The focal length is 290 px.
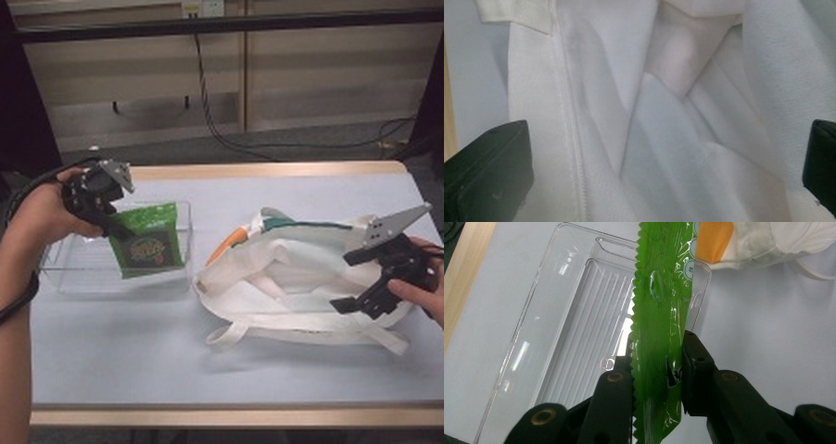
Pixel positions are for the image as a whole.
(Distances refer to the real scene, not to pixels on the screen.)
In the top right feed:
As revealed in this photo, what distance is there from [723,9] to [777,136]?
0.332ft

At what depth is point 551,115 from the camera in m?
0.15

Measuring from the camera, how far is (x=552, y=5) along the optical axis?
21.6 cm

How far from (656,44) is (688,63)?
3.0cm

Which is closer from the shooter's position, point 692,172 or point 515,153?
point 515,153

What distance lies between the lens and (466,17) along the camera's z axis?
0.31 meters

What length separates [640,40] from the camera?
222 mm

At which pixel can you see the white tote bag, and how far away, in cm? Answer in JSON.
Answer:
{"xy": [678, 118], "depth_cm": 19.6}

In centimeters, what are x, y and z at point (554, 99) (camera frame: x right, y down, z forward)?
(-4.8, -0.6, 16.2)

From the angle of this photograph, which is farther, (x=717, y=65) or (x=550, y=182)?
(x=717, y=65)

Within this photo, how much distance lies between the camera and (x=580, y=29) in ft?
0.73

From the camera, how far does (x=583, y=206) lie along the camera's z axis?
0.13 m

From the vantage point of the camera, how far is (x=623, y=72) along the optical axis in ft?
0.70

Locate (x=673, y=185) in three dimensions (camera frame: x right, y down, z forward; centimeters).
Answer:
(2.1, 4.6, 18.1)

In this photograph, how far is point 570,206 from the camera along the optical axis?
0.13 metres

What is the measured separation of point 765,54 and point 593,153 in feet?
0.33

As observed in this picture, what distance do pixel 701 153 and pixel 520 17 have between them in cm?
14.6

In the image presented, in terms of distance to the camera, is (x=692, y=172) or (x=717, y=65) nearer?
(x=692, y=172)
